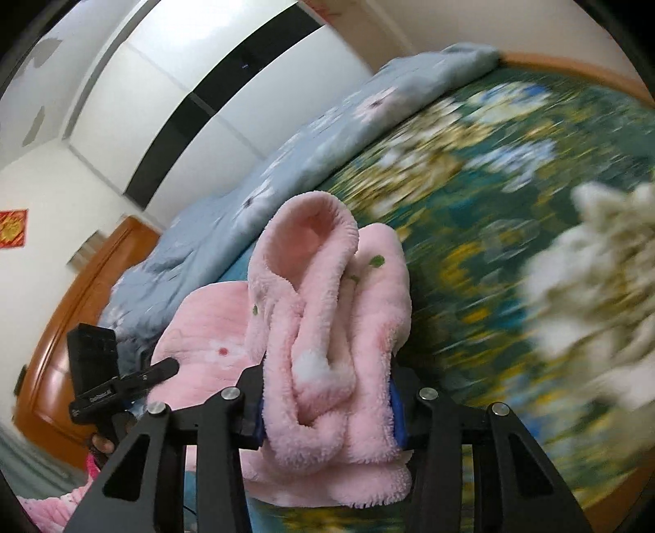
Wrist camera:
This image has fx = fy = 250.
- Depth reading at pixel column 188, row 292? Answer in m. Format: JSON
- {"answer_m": 0.799}
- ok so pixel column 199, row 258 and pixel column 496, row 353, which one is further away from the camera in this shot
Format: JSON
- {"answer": "pixel column 199, row 258"}
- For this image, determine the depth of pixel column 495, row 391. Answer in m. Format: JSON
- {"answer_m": 0.139}
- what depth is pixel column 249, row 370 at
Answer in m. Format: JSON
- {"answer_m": 0.091}
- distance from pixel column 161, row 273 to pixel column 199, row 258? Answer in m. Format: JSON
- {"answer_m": 0.373}
